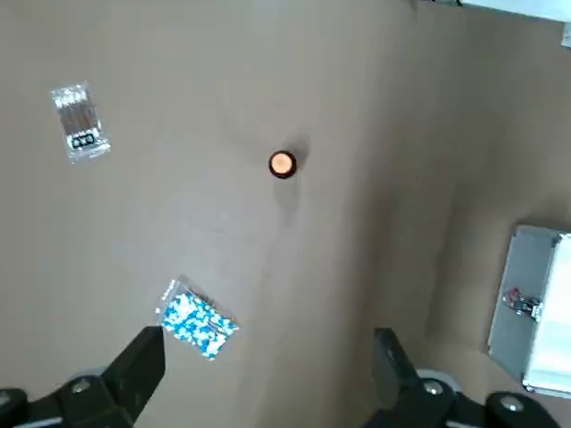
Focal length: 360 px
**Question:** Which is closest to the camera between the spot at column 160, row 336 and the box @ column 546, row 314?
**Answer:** spot at column 160, row 336

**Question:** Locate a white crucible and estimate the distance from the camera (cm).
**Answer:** Not in view

